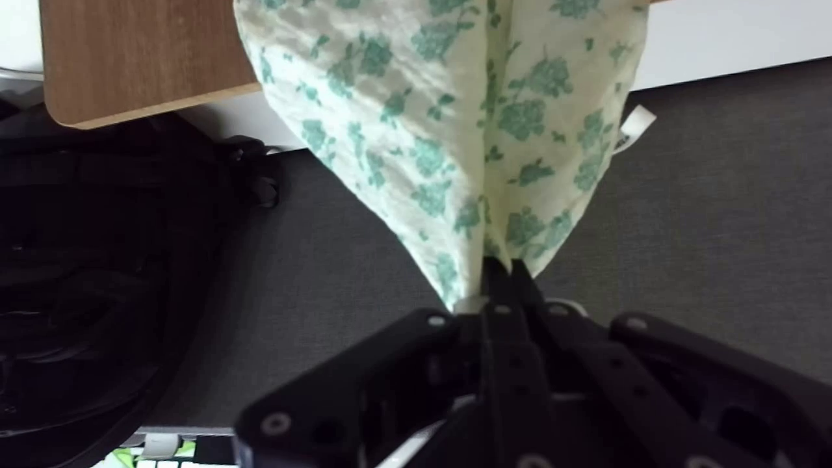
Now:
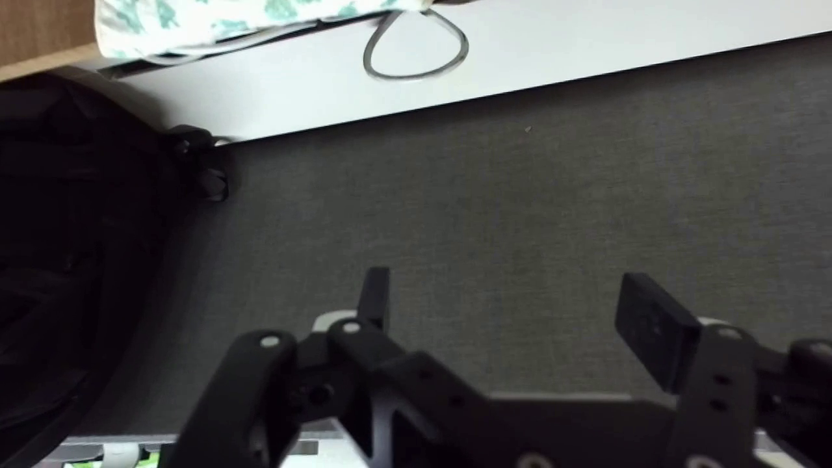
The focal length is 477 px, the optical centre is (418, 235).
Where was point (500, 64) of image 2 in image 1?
hidden
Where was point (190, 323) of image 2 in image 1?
[244, 323]
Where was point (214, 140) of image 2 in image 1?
[266, 149]
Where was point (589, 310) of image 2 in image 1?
hidden
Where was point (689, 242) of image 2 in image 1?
[732, 254]
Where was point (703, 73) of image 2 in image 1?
[748, 85]
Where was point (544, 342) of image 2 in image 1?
hidden
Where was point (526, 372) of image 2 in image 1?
hidden
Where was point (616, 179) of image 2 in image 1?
[658, 190]
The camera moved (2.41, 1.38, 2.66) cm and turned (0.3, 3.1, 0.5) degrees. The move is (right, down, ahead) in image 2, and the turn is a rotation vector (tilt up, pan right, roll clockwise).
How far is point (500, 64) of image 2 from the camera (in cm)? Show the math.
Match in image 1: hidden, so can't triangulate
Depth ≈ 57.7 cm
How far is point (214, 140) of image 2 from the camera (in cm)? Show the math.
Match in image 1: (266, 149)
Lens distortion: small
Corrected for the turn = (266, 149) rotated by (-0.3, -3.1, -0.5) degrees = (236, 151)
Parallax in x = 236 − 214 = 22 px
Pixels from centre = 236 − 418 = -182 px
Depth = (focal length × move right − pixels from centre × move ahead) ÷ parallax = (477 × 2.41 − (-182) × 2.66) ÷ 22 = (1149.57 − (-484.12)) ÷ 22 = 1633.69 ÷ 22 = 74.3 cm
